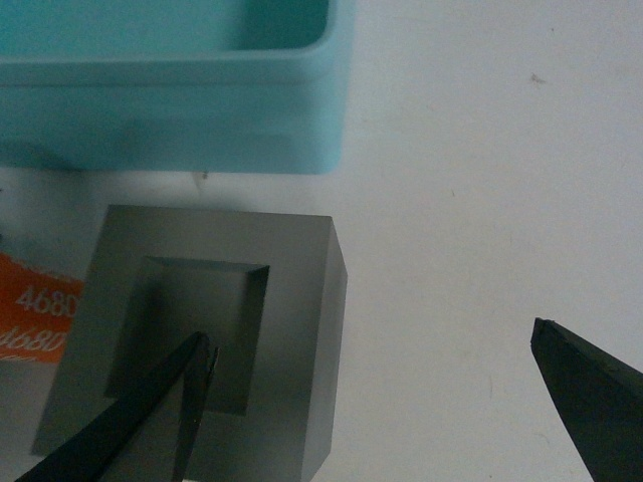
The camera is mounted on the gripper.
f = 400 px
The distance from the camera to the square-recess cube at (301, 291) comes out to 140 mm.
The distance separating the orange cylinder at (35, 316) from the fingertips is 160 mm.
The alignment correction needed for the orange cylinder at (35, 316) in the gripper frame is 138 mm to the left and 49 mm down.
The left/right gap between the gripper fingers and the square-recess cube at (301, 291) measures 15 mm to the left.
